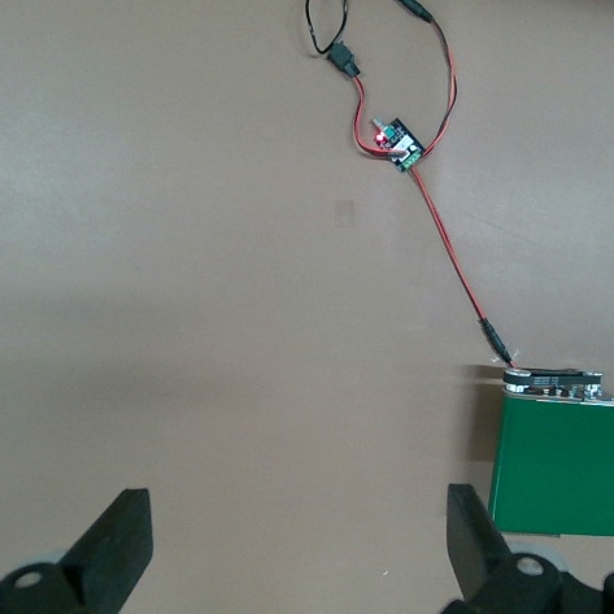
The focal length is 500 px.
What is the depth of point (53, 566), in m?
0.11
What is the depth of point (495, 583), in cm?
10.1
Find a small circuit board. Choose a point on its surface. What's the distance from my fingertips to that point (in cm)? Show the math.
Where the fingertips would meet: at (302, 498), depth ≈ 16.4 cm
Small circuit board: at (395, 136), depth ≈ 54.5 cm
Forward = object depth - fingertip depth = 54.5 - 16.4 = 38.1 cm
Right of the fingertips ≈ 7.7 cm
Down from the fingertips ≈ -24.8 cm
Total distance = √(forward² + right² + down²) = √(38.1² + 7.7² + (-24.8)²) = 46.1 cm
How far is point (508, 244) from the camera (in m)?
0.57
